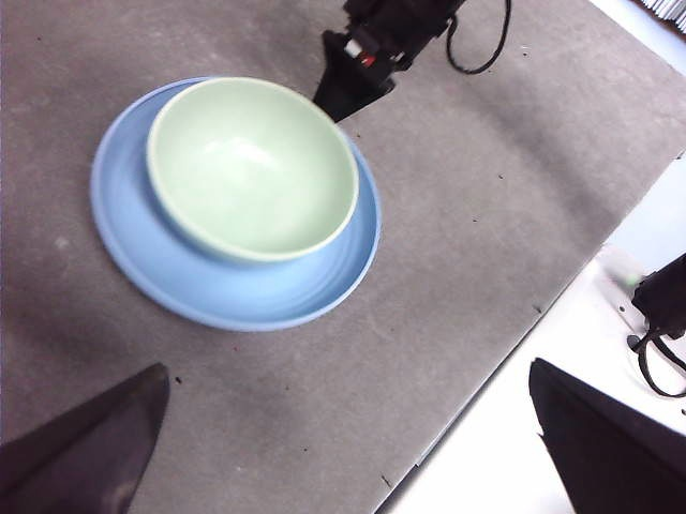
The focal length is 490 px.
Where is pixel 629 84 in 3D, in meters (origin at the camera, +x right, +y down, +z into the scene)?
(0.424, -0.265, 0.744)

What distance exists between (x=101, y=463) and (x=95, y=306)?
0.279 m

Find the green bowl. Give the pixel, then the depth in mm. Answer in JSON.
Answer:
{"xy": [249, 165], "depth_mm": 388}

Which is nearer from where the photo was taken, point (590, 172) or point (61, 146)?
point (61, 146)

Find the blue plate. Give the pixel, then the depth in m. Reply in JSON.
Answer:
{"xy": [151, 269], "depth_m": 0.325}

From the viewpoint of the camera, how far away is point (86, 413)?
95mm

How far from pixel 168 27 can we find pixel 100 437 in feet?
1.705

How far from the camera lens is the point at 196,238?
325 millimetres

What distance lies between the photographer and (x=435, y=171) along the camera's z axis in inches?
20.24

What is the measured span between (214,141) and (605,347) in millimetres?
391

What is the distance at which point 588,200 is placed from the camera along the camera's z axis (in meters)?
0.567

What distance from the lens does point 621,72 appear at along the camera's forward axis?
29.77 inches

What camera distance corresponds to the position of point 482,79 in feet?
2.077

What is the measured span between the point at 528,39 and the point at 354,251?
1.732 feet

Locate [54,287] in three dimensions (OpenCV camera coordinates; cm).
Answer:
(-20.6, 2.1, 34.0)

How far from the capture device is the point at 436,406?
0.379 metres

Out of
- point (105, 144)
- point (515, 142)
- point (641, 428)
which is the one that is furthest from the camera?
point (515, 142)

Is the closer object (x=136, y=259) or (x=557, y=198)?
(x=136, y=259)

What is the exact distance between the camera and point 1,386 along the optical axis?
0.300 metres
